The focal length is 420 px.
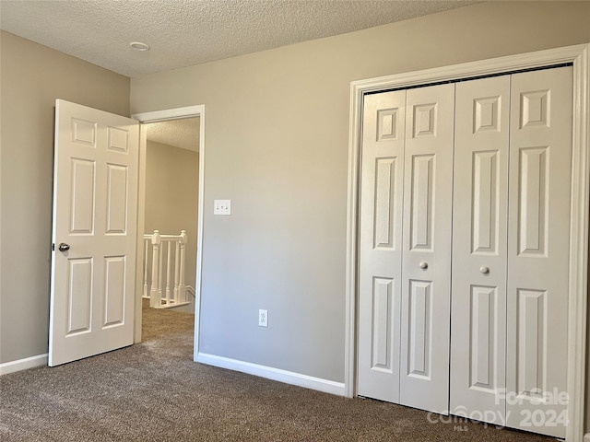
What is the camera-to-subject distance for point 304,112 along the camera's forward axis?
112 inches

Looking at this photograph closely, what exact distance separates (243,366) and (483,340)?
165 cm

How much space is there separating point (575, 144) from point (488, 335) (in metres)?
1.09

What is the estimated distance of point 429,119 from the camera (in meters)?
2.45

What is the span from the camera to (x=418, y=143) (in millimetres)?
2463

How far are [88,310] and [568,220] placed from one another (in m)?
3.25

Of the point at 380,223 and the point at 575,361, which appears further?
the point at 380,223

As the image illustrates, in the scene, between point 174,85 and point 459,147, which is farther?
point 174,85

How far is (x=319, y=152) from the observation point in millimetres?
2775

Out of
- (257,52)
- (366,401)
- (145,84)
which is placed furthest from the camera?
(145,84)

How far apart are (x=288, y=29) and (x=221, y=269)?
1.75 metres

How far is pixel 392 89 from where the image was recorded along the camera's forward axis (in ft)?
8.39

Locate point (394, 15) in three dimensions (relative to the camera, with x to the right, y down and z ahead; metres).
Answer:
(0.59, -1.22, 2.48)

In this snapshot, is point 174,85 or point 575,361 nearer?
point 575,361

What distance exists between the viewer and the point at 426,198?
8.04 ft

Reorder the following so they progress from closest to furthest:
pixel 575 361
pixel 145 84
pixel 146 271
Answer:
pixel 575 361, pixel 145 84, pixel 146 271

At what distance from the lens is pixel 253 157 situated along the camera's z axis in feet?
9.97

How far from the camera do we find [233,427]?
7.10 feet

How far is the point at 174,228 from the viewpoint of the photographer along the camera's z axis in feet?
23.0

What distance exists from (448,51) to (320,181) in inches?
42.5

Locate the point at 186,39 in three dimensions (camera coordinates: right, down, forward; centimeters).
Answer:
(-74, -124, 285)

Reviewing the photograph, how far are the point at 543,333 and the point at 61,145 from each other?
10.9 feet

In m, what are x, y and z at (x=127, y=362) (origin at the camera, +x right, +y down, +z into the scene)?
(-1.27, 1.07, 3.16)
